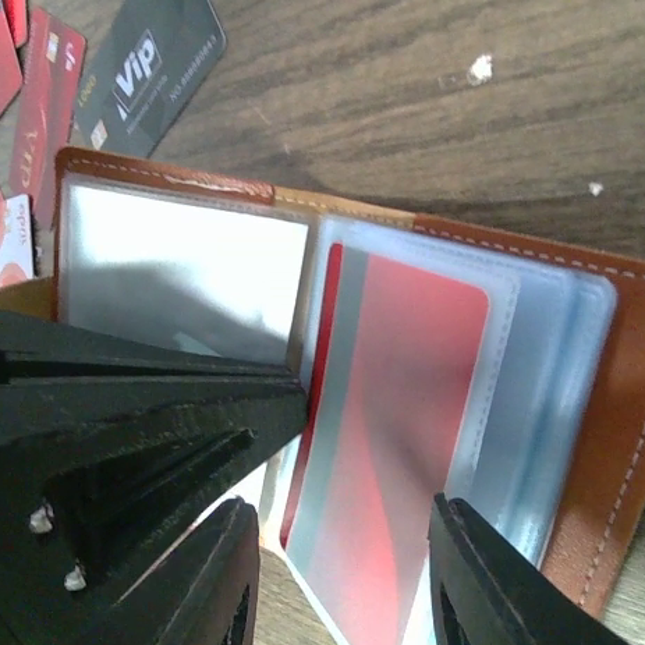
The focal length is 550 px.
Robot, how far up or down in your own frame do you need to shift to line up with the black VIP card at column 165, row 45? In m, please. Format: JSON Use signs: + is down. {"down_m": -0.083}
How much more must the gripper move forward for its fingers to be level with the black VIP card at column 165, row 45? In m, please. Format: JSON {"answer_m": 0.132}
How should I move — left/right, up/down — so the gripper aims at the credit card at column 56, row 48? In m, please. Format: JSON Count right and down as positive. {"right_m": -0.123, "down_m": -0.085}
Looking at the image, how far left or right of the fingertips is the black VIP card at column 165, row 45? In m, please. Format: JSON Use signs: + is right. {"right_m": -0.060}
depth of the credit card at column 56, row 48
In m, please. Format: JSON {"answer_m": 0.230}
